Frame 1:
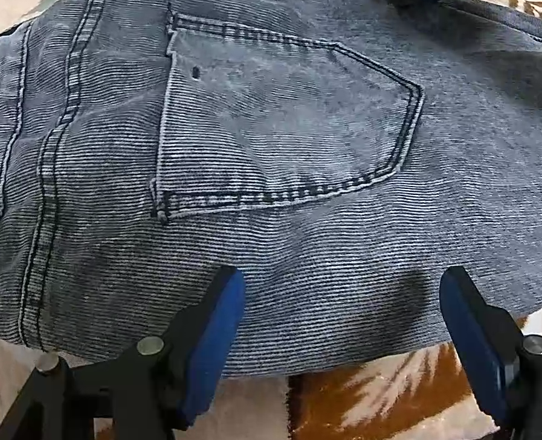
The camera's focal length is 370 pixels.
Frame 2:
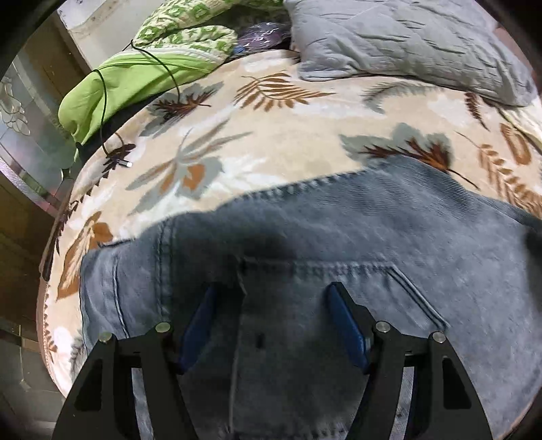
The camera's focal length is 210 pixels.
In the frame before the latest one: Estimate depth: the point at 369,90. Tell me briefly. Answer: Depth: 7 in.
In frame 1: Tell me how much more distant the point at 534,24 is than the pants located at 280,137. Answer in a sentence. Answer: The point at 534,24 is farther by 2 in.
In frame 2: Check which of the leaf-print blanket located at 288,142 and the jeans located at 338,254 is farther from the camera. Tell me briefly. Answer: The leaf-print blanket, by depth.
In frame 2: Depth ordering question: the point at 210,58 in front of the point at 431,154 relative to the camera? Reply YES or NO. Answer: NO
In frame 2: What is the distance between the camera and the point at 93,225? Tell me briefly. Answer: Looks like 8 in.
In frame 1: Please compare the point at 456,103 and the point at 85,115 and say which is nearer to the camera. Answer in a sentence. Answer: The point at 85,115 is in front.
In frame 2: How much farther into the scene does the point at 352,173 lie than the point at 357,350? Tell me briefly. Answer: Roughly 3 in.
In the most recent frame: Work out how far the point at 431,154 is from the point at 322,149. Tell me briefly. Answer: Roughly 5 in in a straight line.
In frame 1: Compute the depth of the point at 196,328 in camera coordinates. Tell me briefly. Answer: Around 4 in.
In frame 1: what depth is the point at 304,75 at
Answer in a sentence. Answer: It's 7 in away.
